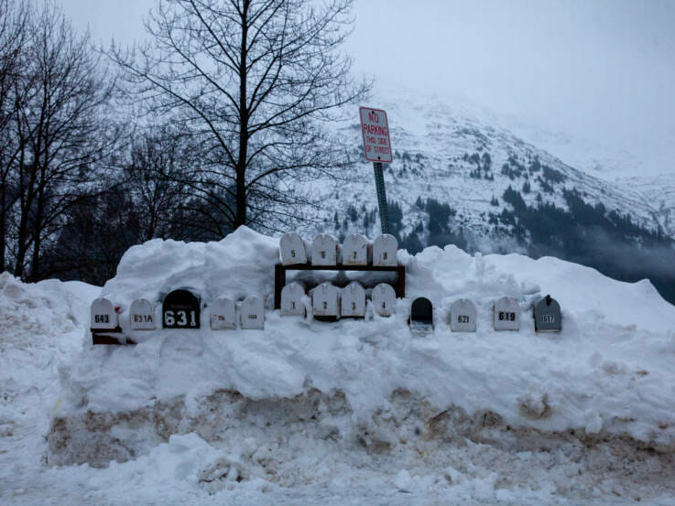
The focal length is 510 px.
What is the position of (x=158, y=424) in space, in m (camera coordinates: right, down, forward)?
(-1.51, 1.45, 4.41)

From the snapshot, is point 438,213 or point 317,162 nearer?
point 317,162

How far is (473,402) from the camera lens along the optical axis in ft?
14.0

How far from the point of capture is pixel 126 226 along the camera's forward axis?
57.6 feet

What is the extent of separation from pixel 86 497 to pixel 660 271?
25.3 feet

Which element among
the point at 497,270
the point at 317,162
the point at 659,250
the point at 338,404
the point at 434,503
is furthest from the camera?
the point at 317,162

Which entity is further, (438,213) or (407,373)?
(438,213)

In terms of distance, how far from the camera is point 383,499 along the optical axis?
3.73m

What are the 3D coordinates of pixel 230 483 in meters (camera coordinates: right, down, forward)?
(-0.80, 1.72, 3.85)

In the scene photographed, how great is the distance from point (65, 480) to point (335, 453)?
2.13m

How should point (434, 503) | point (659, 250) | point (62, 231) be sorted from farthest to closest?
point (62, 231), point (659, 250), point (434, 503)

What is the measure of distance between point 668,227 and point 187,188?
9.32m

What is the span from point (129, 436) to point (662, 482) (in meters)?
4.28

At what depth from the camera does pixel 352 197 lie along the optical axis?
11.2 m

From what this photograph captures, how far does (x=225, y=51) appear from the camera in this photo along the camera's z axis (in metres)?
9.65

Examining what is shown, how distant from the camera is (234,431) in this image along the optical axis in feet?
14.2

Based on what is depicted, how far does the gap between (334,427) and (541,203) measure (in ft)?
38.9

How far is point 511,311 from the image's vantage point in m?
4.71

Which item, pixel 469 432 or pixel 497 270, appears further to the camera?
pixel 497 270

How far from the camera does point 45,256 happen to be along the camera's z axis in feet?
51.0

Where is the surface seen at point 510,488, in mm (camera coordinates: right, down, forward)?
(1310, 1780, 3862)

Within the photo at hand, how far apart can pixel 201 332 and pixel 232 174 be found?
259 inches

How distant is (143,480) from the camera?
396 centimetres
